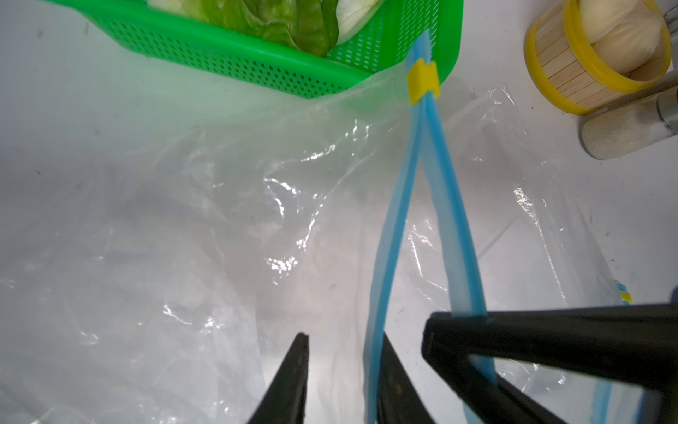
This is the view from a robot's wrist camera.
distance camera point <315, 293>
9.9in
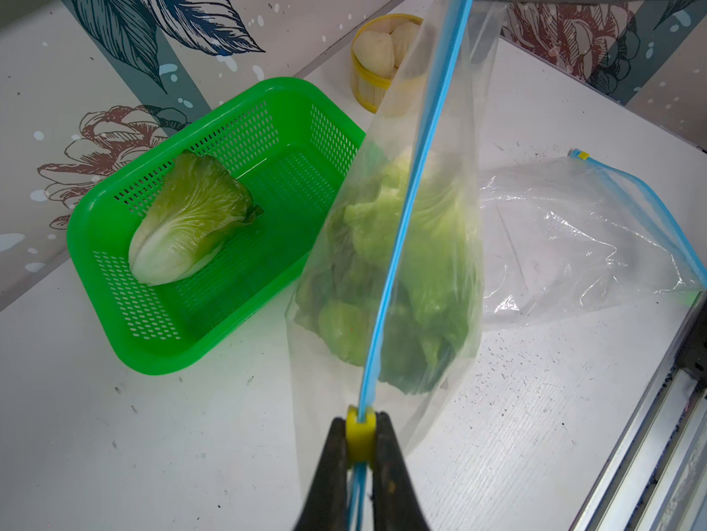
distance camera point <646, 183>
18.6in
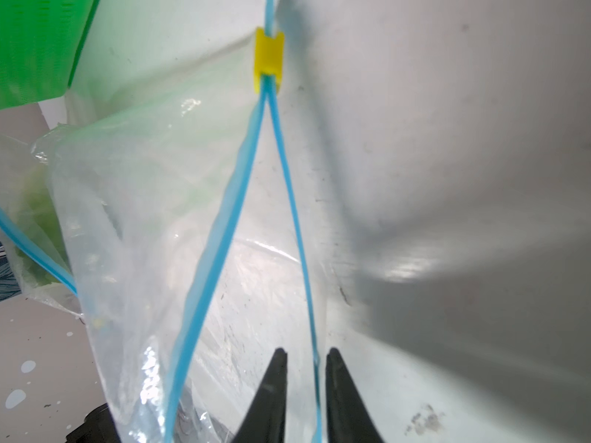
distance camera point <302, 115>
3.3in
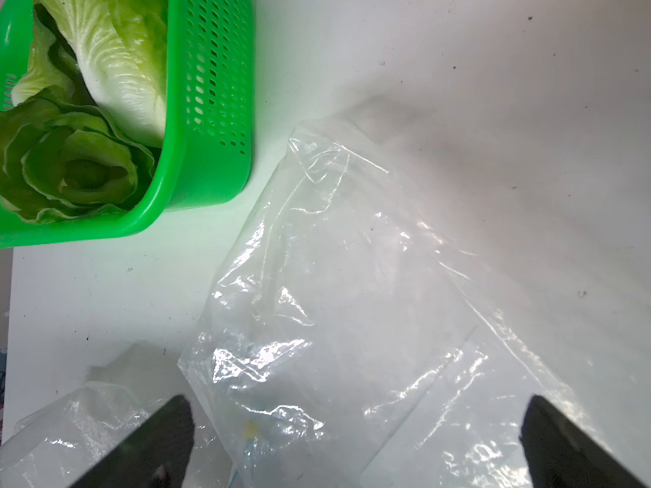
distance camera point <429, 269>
8.4in
